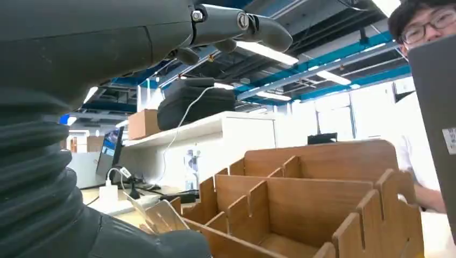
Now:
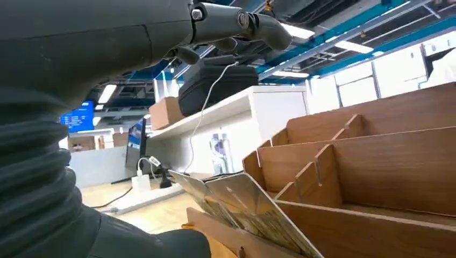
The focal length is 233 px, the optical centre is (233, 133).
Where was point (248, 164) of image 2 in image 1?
[204, 188]
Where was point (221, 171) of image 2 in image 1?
[191, 187]
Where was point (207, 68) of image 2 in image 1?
[186, 88]
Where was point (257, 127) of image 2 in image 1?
[226, 150]
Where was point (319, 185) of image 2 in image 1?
[249, 216]
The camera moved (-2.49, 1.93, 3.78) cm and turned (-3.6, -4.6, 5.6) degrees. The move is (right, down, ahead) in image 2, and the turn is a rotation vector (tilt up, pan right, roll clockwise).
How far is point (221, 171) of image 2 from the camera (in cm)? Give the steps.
Same point in image 1: (191, 187)
Lens distortion: small
Corrected for the turn = (191, 187) rotated by (3.6, 4.6, -5.6) degrees = (215, 174)
Shift in x = 215 - 221 = -6 px, too small to triangulate
Depth by eye ~ 97.9 cm
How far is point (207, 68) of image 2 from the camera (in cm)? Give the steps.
Same point in image 1: (186, 88)
Lens distortion: small
Corrected for the turn = (186, 88) rotated by (3.6, 4.6, -5.6) degrees = (200, 77)
Shift in y = 77 - 68 = 9 px, too small to triangulate
Depth by eye ~ 68.2 cm
